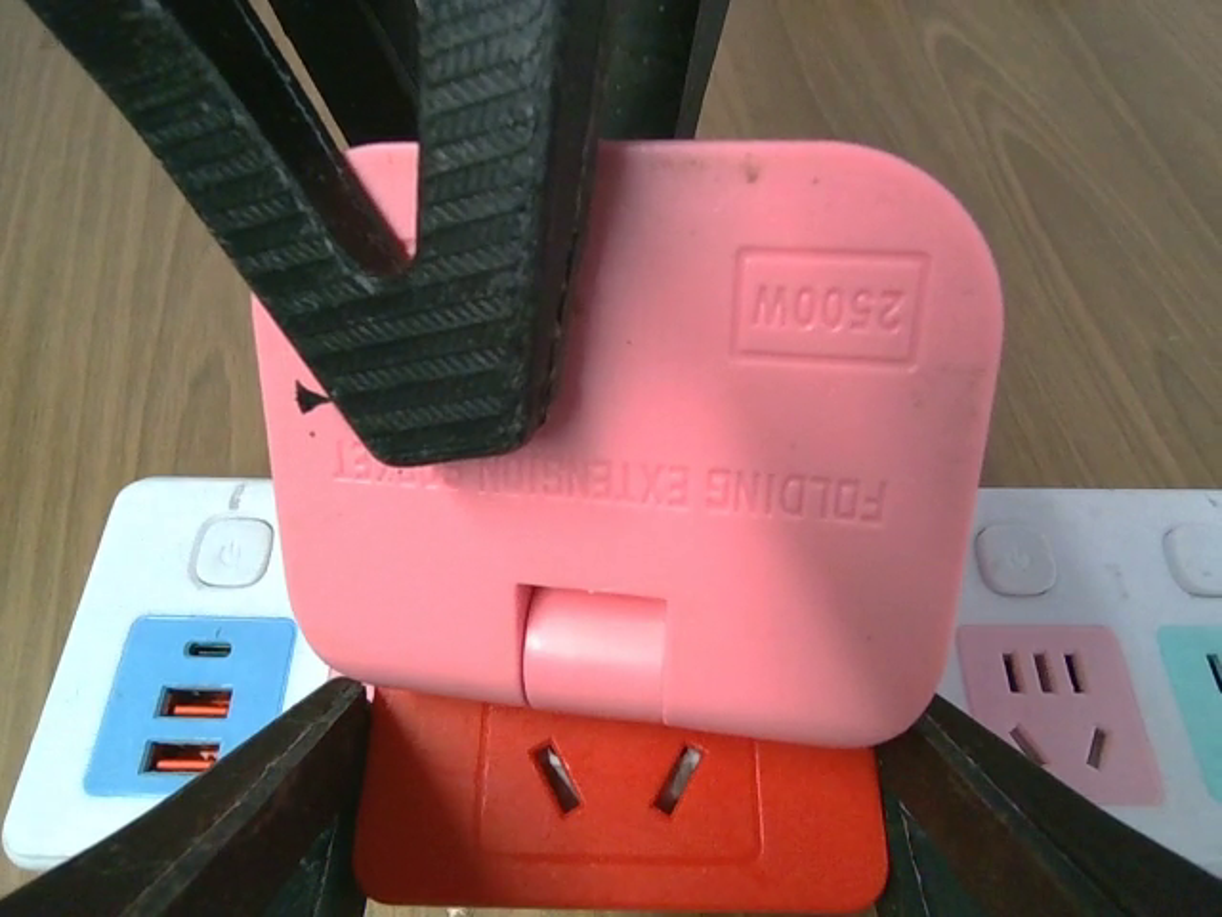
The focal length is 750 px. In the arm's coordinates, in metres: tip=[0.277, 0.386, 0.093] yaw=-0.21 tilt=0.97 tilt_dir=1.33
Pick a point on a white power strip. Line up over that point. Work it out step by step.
White power strip: pixel (184, 600)
Where the gripper would land: (617, 718)
Offset right in the picture ≈ -0.087 m
Offset up in the picture ≈ 0.033 m
Picture right, in the arm's axes = (cos(yaw), sin(yaw)) = (cos(-0.21), sin(-0.21)) = (0.978, -0.208)
Picture up, in the arm's axes = (-sin(yaw), cos(yaw)) = (0.208, 0.978)
Move = offset right × picture right + offset up × picture up = -0.087 × (0.978, -0.208) + 0.033 × (0.208, 0.978) = (-0.078, 0.050) m
New position = tip + move = (0.277, 0.386) + (-0.078, 0.050) = (0.199, 0.436) m
Distance to move = √((-0.078)² + 0.050²) = 0.093 m
Lined up already (within 0.02 m)? 0.093 ≥ 0.02, so no
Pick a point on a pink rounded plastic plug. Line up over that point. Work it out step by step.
Pink rounded plastic plug: pixel (722, 543)
Where the gripper would land: (617, 718)
Offset right in the picture ≈ 0.008 m
Offset up in the picture ≈ 0.008 m
Picture right, in the arm's axes = (cos(yaw), sin(yaw)) = (cos(-0.21), sin(-0.21)) = (0.978, -0.208)
Picture up, in the arm's axes = (-sin(yaw), cos(yaw)) = (0.208, 0.978)
Move = offset right × picture right + offset up × picture up = 0.008 × (0.978, -0.208) + 0.008 × (0.208, 0.978) = (0.009, 0.006) m
New position = tip + move = (0.277, 0.386) + (0.009, 0.006) = (0.286, 0.392) m
Distance to move = √(0.009² + 0.006²) = 0.011 m
Lined up already (within 0.02 m)? 0.011 < 0.02, so yes
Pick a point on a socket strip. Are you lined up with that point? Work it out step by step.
Socket strip: pixel (1093, 587)
Where the gripper would land: (617, 718)
Offset right in the picture ≈ 0.103 m
Offset up in the picture ≈ 0.035 m
Picture right, in the arm's axes = (cos(yaw), sin(yaw)) = (cos(-0.21), sin(-0.21)) = (0.978, -0.208)
Picture up, in the arm's axes = (-sin(yaw), cos(yaw)) = (0.208, 0.978)
Move = offset right × picture right + offset up × picture up = 0.103 × (0.978, -0.208) + 0.035 × (0.208, 0.978) = (0.108, 0.013) m
New position = tip + move = (0.277, 0.386) + (0.108, 0.013) = (0.385, 0.399) m
Distance to move = √(0.108² + 0.013²) = 0.109 m
Lined up (within 0.02 m)? 0.109 ≥ 0.02, so no
